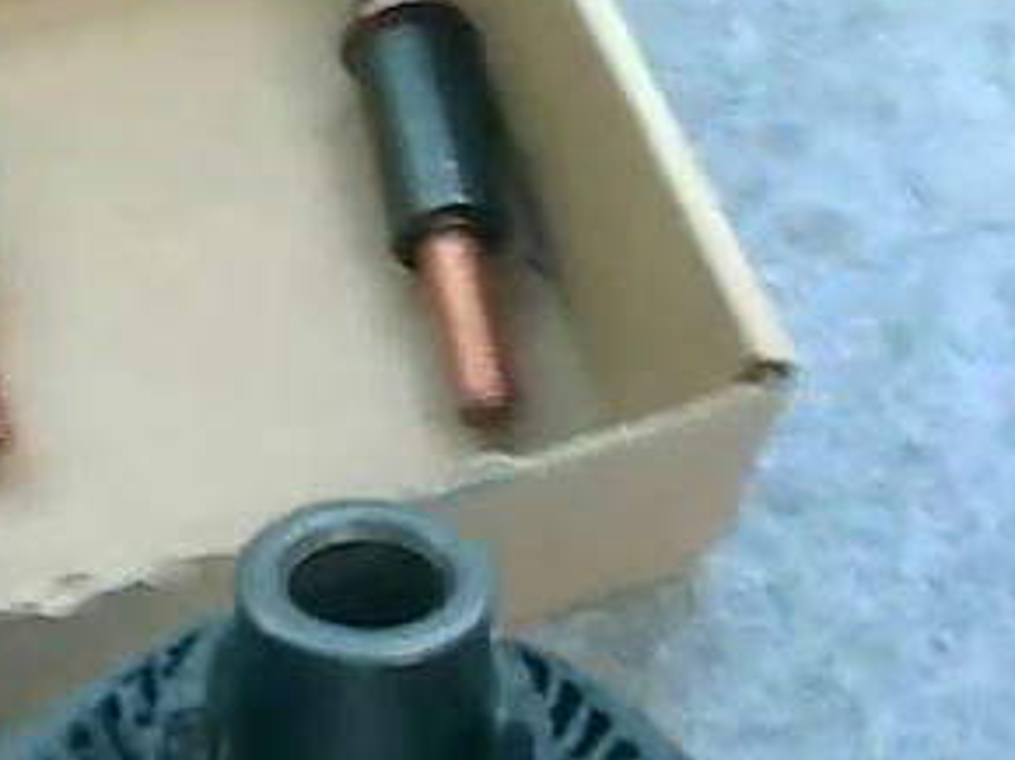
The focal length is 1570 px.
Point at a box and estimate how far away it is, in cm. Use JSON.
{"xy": [631, 57], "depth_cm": 19.4}
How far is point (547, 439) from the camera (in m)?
0.22
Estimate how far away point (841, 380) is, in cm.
23.0
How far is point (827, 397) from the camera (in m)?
0.23
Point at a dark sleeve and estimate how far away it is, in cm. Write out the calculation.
Position in the image: (348, 740)
Edges: (222, 749), (495, 749)
Size in the image = 495 - 222 = 273 px
Physical size ≈ 2.0 cm
Depth = focal length · physical size / size in the image = 1570 · 2.0 / 273 = 11.5 cm
